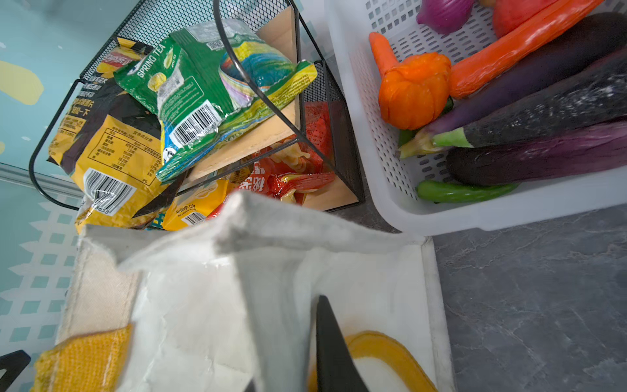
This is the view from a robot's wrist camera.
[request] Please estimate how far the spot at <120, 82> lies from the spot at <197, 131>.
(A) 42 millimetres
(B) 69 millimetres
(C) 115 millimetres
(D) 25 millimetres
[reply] (C) 115 millimetres
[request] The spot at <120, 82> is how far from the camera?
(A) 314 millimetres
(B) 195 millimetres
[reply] (B) 195 millimetres
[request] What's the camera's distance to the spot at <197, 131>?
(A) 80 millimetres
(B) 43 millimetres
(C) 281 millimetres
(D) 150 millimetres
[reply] (D) 150 millimetres
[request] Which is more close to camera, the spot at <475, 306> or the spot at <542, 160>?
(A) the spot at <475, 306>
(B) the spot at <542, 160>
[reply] (B) the spot at <542, 160>
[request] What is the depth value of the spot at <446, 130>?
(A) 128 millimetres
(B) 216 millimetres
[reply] (B) 216 millimetres
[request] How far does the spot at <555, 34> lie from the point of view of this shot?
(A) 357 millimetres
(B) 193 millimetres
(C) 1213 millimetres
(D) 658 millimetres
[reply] (B) 193 millimetres
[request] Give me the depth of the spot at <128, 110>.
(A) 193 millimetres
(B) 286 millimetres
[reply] (A) 193 millimetres
